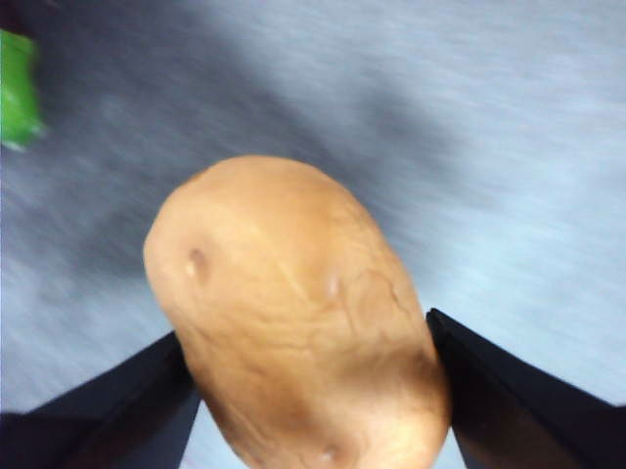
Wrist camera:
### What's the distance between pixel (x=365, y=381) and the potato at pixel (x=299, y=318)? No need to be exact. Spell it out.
two centimetres

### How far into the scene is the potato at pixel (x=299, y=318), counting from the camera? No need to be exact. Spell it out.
eight centimetres

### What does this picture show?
It shows a close-up of a potato between dark gripper fingers, above a blurry grey surface.

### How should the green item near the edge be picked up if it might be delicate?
Gently, with a light grip.

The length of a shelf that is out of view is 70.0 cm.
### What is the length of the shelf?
70.0 cm

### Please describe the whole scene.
A smooth tan potato with a few small dark marks fills much of the view, with dark gripper parts on either side at the bottom. Behind it is a blurry grey surface with shadows across it. Part of a bright green object is visible at the upper left.

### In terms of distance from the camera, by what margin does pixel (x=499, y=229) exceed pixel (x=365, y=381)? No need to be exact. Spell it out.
eight centimetres

